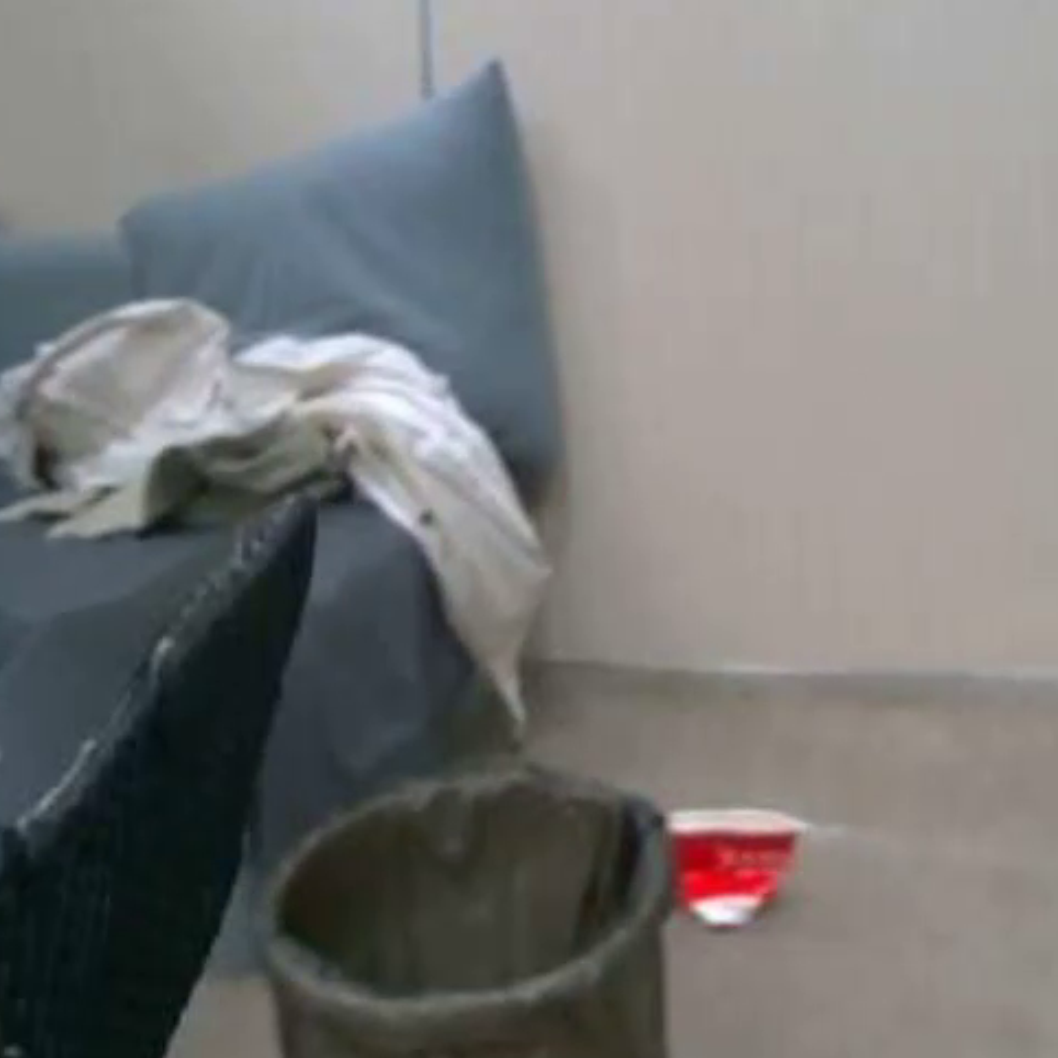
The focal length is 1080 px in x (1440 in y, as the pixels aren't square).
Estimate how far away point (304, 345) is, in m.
1.50
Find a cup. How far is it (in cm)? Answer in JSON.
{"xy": [734, 863], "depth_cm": 109.9}
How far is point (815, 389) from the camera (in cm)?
160.1
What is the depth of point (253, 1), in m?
1.68
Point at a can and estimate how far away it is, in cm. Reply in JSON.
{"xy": [473, 1010], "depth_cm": 53.1}
